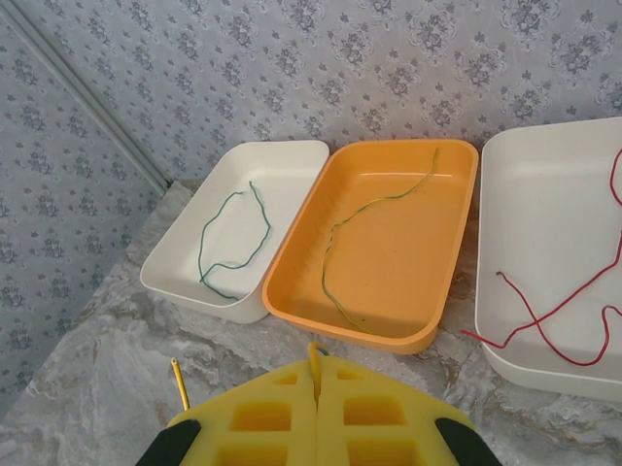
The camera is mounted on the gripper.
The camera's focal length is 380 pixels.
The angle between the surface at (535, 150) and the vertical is 7 deg.
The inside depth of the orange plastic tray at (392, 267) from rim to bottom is 7 cm.
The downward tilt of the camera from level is 44 deg.
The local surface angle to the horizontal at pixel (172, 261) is 83 deg.
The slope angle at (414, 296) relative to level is 1 deg.
